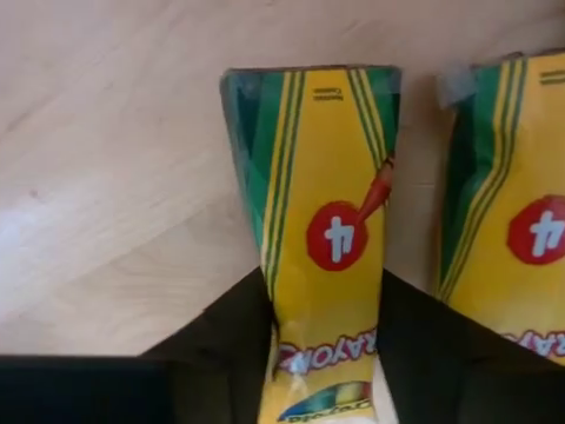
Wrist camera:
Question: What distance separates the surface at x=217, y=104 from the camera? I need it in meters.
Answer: Somewhere near 0.100 m.

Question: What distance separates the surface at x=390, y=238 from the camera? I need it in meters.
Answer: Somewhere near 0.107 m.

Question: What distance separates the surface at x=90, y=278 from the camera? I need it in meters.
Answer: Somewhere near 0.122 m.

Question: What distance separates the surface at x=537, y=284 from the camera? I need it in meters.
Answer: Somewhere near 0.088 m.

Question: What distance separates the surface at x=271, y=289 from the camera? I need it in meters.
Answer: Somewhere near 0.085 m.

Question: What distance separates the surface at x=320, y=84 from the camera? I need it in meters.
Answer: Somewhere near 0.075 m.

